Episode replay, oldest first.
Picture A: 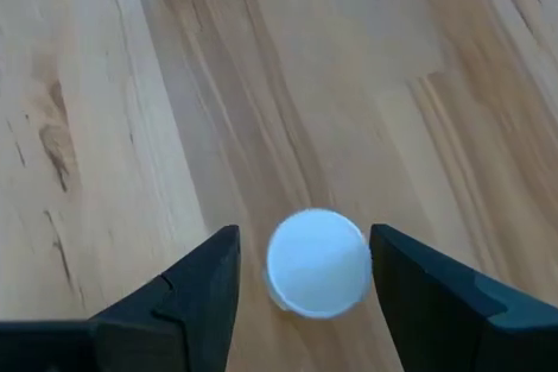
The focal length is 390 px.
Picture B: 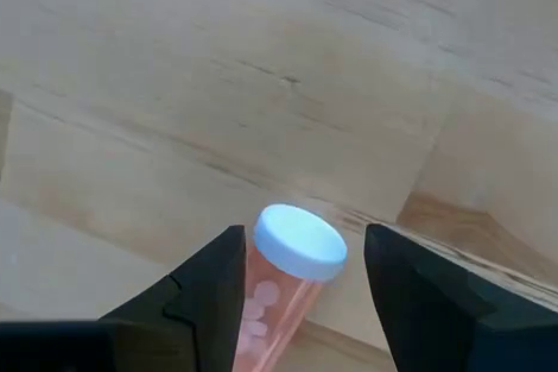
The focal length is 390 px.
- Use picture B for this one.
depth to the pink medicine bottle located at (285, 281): 11.9 centimeters
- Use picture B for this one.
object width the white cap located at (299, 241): 2.0 centimeters
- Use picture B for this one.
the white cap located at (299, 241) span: 2.8 centimeters
